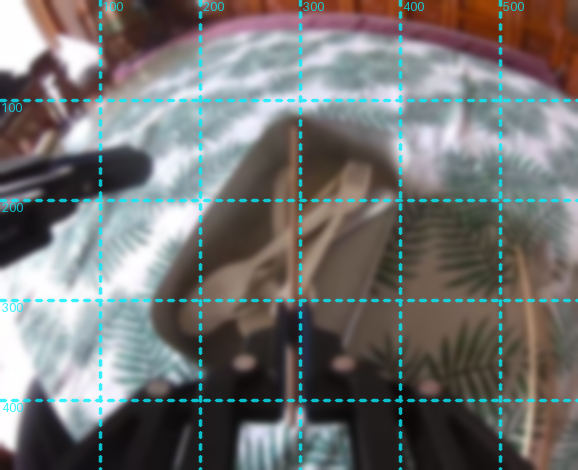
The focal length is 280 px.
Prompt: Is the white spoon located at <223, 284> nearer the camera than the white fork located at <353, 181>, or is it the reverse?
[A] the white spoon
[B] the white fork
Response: [A]

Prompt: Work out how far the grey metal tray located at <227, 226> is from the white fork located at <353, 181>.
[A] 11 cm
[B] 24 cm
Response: [A]

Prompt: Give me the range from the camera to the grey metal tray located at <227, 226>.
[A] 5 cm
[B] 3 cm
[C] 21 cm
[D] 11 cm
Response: [C]

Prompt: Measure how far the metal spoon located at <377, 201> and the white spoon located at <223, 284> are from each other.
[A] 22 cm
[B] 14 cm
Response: [B]

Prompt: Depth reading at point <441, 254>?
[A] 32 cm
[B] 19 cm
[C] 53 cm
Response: [B]

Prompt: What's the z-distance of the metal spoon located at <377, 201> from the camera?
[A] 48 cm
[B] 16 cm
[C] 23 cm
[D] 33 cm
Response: [C]

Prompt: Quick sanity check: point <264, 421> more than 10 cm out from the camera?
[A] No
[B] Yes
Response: [A]

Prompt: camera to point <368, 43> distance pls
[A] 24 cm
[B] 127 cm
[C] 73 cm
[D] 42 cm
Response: [D]

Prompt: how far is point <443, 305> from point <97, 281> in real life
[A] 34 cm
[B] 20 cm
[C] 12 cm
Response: [A]

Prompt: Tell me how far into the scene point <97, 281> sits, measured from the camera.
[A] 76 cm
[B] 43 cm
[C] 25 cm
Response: [C]

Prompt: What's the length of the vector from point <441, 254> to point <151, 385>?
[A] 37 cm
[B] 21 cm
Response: [B]

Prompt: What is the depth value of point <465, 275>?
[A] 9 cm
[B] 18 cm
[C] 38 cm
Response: [B]

